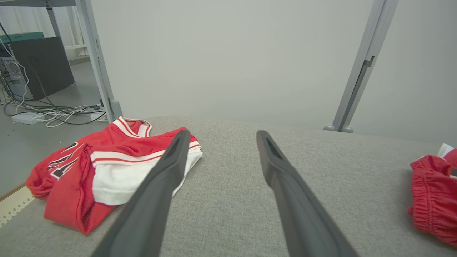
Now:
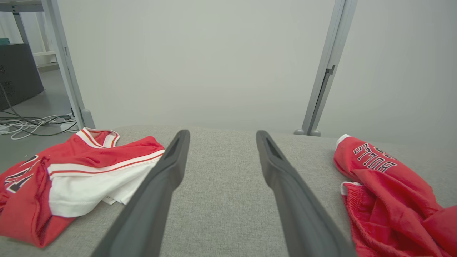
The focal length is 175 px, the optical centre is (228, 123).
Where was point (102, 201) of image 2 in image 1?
hidden
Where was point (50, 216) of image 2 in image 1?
[93, 203]
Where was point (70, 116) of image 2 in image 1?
[99, 106]
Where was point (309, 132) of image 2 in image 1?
[340, 129]
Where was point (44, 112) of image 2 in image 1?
[75, 102]
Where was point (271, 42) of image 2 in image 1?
[304, 31]
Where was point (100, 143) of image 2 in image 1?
[135, 132]
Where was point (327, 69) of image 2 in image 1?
[365, 61]
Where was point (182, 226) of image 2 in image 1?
[223, 220]
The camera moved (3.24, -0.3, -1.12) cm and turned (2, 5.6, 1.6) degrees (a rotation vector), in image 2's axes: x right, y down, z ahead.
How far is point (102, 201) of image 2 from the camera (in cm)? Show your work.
Same point in image 1: hidden, so can't triangulate
Estimated depth ≈ 22.7 cm
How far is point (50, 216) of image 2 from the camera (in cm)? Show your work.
Same point in image 1: (93, 203)
Lens distortion: too large to triangulate
Estimated depth ≈ 18.6 cm
